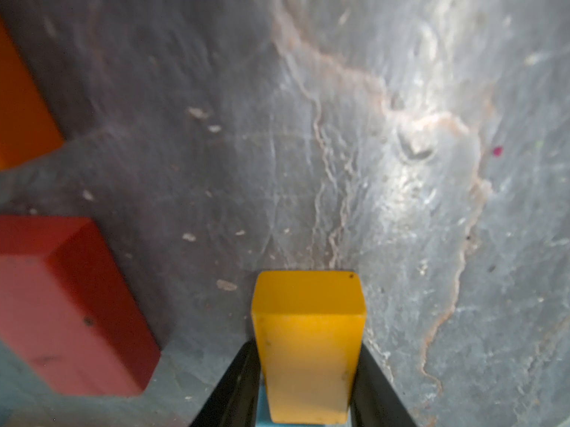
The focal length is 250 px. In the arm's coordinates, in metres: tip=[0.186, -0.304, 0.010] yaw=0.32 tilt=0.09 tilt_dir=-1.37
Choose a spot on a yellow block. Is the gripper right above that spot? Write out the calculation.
Yellow block: pixel (307, 308)
Spot straight below the gripper: (302, 357)
Gap right in the picture ~ 0.002 m
Gap up in the picture ~ 0.040 m
Picture right, in the arm's axes = (cos(yaw), sin(yaw)) = (cos(0.32), sin(0.32)) = (0.949, 0.315)
Picture up, in the arm's axes = (-sin(yaw), cos(yaw)) = (-0.315, 0.949)
Move = gap right * picture right + gap up * picture up = 0.002 * (0.949, 0.315) + 0.040 * (-0.315, 0.949) = (-0.011, 0.039) m
New position = tip + move = (0.186, -0.304) + (-0.011, 0.039) = (0.175, -0.265) m
Distance to move = sqrt((-0.011)**2 + 0.039**2) = 0.041 m
Lined up (within 0.02 m)? 0.041 >= 0.02, so no
